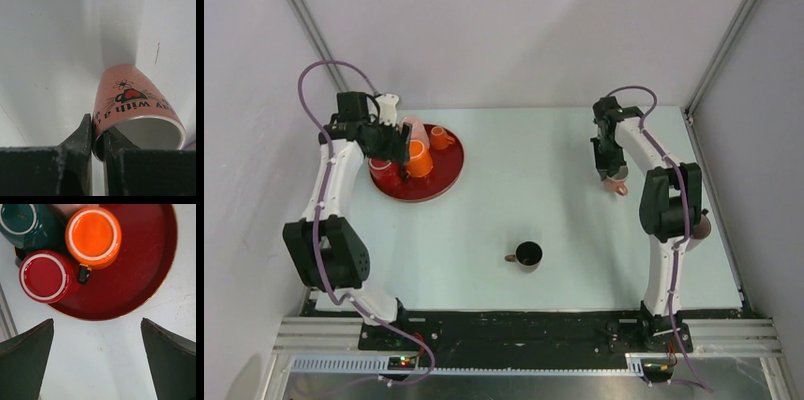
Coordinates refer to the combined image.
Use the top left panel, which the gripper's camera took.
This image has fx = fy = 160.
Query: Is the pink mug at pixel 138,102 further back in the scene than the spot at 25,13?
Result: no
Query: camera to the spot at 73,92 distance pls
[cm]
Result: 20.8
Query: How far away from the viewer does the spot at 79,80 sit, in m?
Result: 0.199
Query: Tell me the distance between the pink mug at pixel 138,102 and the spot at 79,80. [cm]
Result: 10.3
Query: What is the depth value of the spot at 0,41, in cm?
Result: 16.4
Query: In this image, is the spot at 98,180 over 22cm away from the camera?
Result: no
